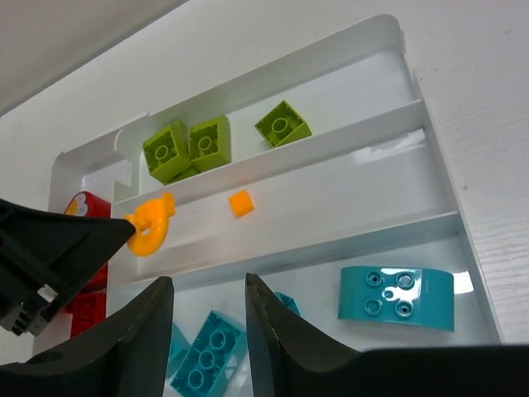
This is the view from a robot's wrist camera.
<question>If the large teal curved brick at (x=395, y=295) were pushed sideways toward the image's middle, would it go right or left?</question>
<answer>left</answer>
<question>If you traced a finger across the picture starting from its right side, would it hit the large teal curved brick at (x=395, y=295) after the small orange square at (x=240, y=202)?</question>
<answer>no</answer>
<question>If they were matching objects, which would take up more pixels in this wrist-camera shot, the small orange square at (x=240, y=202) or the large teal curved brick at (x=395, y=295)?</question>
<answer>the large teal curved brick</answer>
